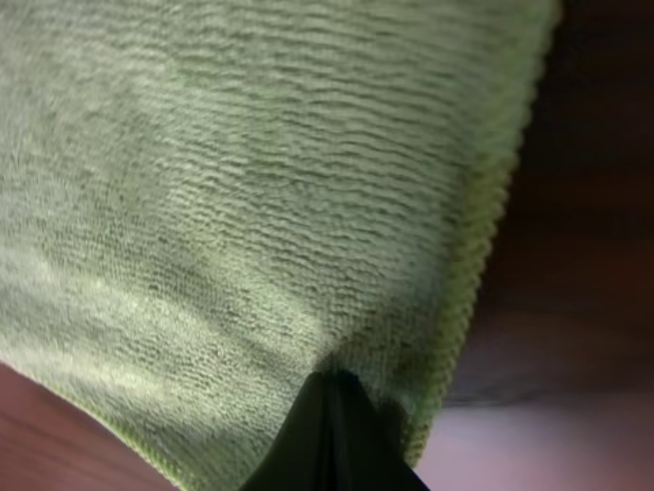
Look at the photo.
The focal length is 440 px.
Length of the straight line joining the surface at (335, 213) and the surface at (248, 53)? 3.0 cm
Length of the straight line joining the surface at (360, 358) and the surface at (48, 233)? 8.4 cm
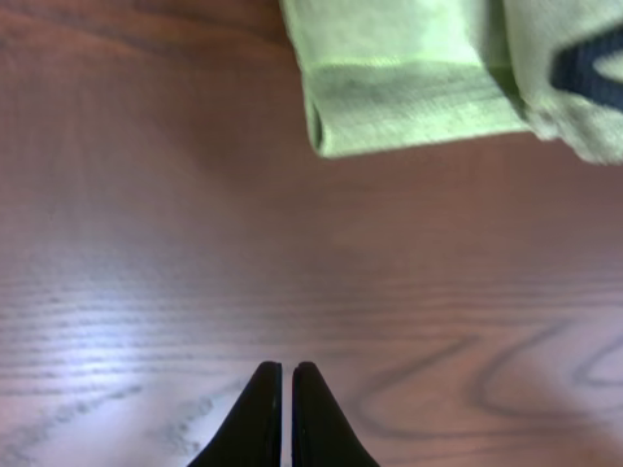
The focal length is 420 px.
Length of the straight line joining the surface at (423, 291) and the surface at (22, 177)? 24.1 cm
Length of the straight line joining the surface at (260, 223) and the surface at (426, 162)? 11.1 cm
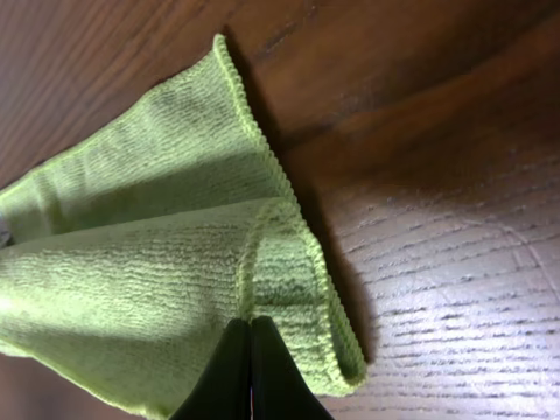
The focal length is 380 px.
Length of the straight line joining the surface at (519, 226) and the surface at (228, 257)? 7.6 cm
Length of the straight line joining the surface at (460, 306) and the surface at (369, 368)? 4.2 cm
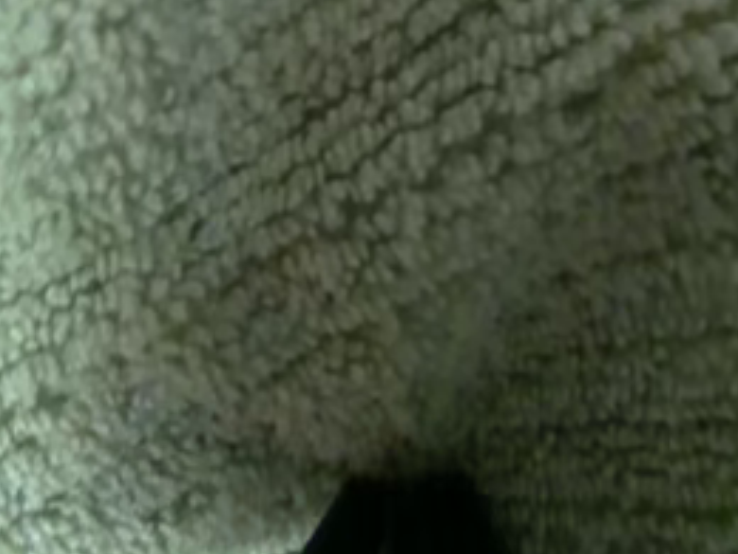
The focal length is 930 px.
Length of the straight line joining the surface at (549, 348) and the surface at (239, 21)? 4.9 cm
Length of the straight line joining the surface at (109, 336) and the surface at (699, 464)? 6.9 cm
